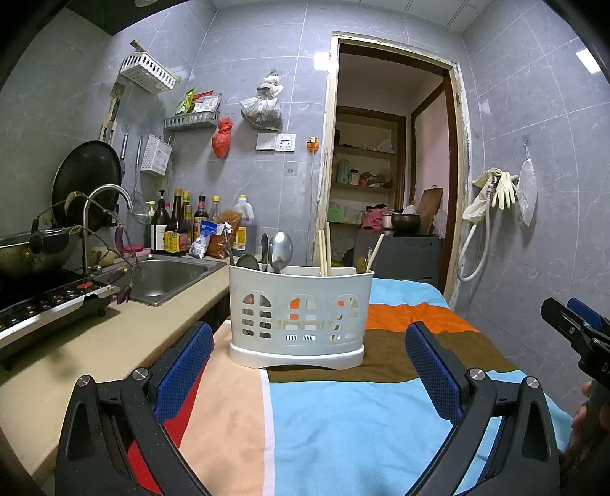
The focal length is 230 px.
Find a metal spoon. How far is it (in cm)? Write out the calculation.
Pixel: (280, 245)
Endpoints: (268, 252), (292, 252)
Apparent size = 292 − 268 = 24 px
Real size ≈ 3.5 cm
Distance from the camera = focal length × real size / apparent size = 230 × 3.5 / 24 = 33.5 cm
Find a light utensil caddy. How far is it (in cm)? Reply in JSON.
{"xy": [297, 316], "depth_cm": 26.8}
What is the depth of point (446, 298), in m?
1.064
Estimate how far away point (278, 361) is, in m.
0.270
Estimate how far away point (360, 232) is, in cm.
173.5
